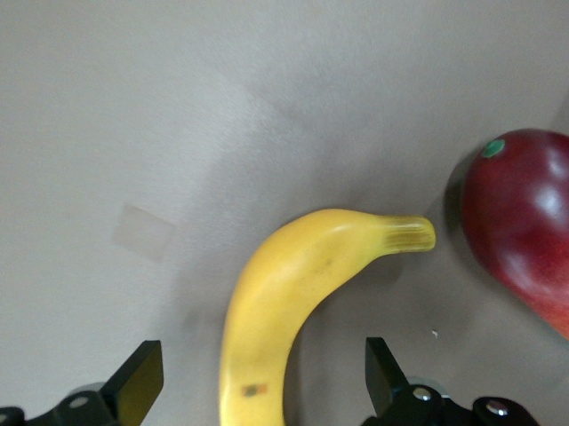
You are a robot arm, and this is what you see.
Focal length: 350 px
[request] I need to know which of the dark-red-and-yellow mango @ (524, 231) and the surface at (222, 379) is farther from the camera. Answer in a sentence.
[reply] Of the dark-red-and-yellow mango @ (524, 231) and the surface at (222, 379), the one farther from the camera is the surface at (222, 379).
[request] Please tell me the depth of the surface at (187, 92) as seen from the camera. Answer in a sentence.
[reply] Measured from the camera, the surface at (187, 92) is 17 centimetres away.
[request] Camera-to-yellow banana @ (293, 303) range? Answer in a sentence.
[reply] In this image, the depth of the yellow banana @ (293, 303) is roughly 15 centimetres.
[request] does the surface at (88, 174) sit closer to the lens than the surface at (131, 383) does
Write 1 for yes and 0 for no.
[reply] 0
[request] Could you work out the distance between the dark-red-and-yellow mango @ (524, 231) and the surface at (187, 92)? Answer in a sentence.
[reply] From the dark-red-and-yellow mango @ (524, 231) to the surface at (187, 92) it is 16 centimetres.
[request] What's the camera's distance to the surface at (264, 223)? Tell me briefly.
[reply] The depth of the surface at (264, 223) is 18 centimetres.
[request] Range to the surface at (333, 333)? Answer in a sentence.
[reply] The distance from the camera to the surface at (333, 333) is 19 centimetres.
